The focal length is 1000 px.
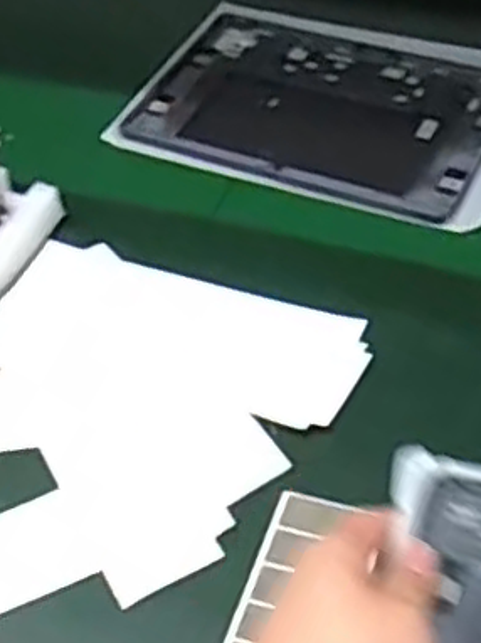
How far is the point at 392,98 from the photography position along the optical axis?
758mm

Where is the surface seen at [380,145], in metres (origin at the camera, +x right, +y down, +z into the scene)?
(0.099, -0.124, 0.721)

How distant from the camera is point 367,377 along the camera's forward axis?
560 millimetres

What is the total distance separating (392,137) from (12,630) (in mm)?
437

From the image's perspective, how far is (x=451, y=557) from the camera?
1.274 feet

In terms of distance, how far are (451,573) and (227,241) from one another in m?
0.314

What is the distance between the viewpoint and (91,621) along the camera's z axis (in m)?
0.480

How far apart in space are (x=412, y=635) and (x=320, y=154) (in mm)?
463

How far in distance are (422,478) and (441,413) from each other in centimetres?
13.2

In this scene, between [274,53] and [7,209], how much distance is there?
0.906ft

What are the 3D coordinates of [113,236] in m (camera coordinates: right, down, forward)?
(-0.083, -0.054, 0.650)

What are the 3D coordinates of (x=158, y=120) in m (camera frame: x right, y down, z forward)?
(-0.061, -0.149, 0.756)

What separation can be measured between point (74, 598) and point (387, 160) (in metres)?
0.383

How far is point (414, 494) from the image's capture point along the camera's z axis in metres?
0.411

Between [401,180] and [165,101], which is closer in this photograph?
[401,180]

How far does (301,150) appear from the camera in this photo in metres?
0.727

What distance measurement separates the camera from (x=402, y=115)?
29.25 inches

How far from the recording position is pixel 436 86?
759mm

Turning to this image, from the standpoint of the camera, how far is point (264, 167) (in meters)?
0.717
